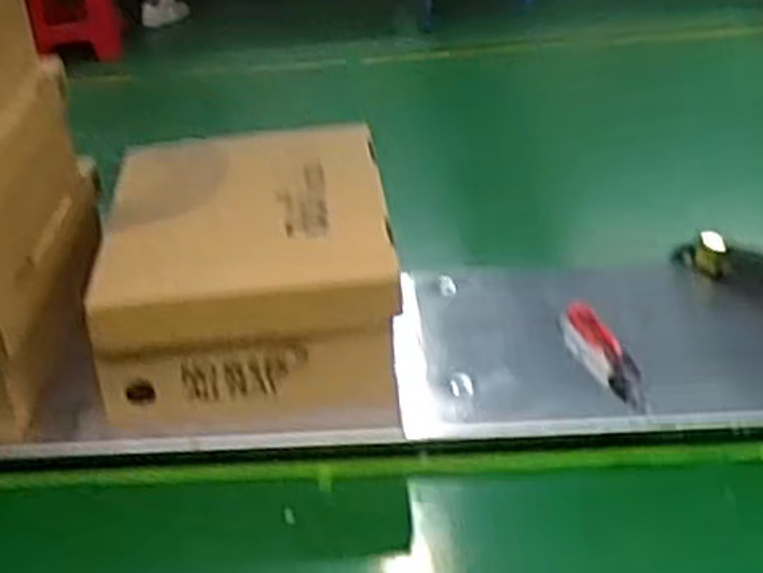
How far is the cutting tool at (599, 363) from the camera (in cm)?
85.9
